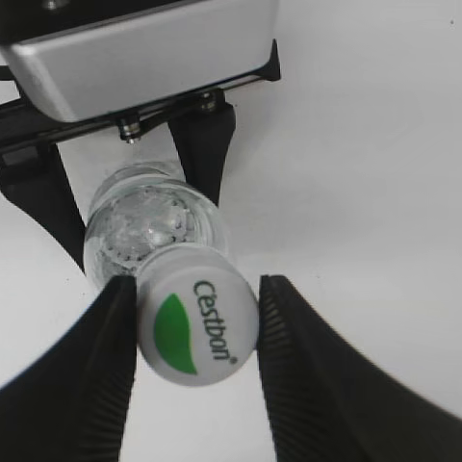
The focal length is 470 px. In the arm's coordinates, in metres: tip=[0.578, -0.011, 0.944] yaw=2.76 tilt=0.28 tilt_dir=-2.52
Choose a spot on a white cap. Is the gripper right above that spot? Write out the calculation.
White cap: pixel (198, 318)
Spot straight below the gripper: (199, 311)
Gap right in the picture ~ -0.002 m
Gap up in the picture ~ 0.003 m
Picture right, in the arm's axes = (cos(yaw), sin(yaw)) = (cos(2.76), sin(2.76)) = (-0.928, 0.372)
Picture up, in the arm's axes = (-sin(yaw), cos(yaw)) = (-0.372, -0.928)
Move = gap right * picture right + gap up * picture up = -0.002 * (-0.928, 0.372) + 0.003 * (-0.372, -0.928) = (0.001, -0.004) m
Target = tip + move = (0.578, -0.011) + (0.001, -0.004) = (0.579, -0.015) m
Distance to move = sqrt(0.001**2 + (-0.004)**2) = 0.004 m
Lined up (within 0.02 m)? 0.004 < 0.02, so yes
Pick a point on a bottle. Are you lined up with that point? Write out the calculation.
Bottle: pixel (156, 231)
Spot straight below the gripper: (199, 311)
Gap right in the picture ~ -0.007 m
Gap up in the picture ~ 0.010 m
Picture right, in the arm's axes = (cos(yaw), sin(yaw)) = (cos(2.76), sin(2.76)) = (-0.928, 0.372)
Picture up, in the arm's axes = (-sin(yaw), cos(yaw)) = (-0.372, -0.928)
Move = gap right * picture right + gap up * picture up = -0.007 * (-0.928, 0.372) + 0.010 * (-0.372, -0.928) = (0.003, -0.012) m
Target = tip + move = (0.578, -0.011) + (0.003, -0.012) = (0.581, -0.023) m
Distance to move = sqrt(0.003**2 + (-0.012)**2) = 0.012 m
Lined up (within 0.02 m)? 0.012 < 0.02, so yes
